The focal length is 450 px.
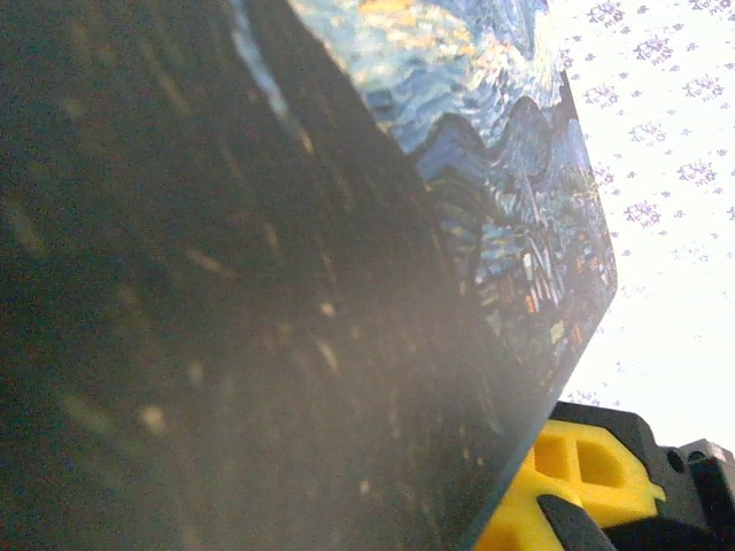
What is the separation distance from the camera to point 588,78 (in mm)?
671

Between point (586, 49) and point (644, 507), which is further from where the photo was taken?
point (586, 49)

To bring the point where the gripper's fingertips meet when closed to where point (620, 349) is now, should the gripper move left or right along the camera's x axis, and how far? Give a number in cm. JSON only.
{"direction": "right", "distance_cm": 37.9}

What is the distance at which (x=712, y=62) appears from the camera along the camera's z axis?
62.1 centimetres

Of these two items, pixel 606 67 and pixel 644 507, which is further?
pixel 606 67

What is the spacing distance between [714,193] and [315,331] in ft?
2.54

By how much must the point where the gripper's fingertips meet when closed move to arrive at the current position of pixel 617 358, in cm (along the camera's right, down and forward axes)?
(37.5, 9.2, 59.6)

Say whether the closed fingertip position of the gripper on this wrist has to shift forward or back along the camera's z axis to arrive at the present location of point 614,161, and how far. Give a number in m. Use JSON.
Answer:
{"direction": "forward", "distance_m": 0.576}

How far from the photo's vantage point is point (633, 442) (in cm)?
11.5

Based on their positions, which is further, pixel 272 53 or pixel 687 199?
pixel 687 199

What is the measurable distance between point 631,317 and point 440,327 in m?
0.73

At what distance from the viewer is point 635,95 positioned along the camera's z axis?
2.144 feet

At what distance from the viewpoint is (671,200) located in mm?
651

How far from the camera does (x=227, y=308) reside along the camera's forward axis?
0.04 metres

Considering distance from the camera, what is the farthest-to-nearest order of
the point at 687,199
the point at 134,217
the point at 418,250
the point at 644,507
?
the point at 687,199 → the point at 644,507 → the point at 418,250 → the point at 134,217

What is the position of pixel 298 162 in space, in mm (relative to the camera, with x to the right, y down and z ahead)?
(-8, -12, 49)

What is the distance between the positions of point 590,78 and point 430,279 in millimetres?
749

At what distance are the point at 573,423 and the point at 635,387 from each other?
682mm

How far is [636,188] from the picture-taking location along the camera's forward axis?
66.3 centimetres

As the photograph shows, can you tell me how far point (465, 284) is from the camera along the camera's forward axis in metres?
0.07

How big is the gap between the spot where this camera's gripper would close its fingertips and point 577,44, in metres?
0.76

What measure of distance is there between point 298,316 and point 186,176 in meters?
0.02

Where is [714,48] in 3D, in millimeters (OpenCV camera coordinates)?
(474, -316, 619)

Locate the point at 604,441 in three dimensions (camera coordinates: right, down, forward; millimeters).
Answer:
(59, 42, 113)

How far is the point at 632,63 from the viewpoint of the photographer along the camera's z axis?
2.137 feet

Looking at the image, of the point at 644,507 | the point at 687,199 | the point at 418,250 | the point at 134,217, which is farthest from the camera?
the point at 687,199

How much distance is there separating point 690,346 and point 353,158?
2.540 feet
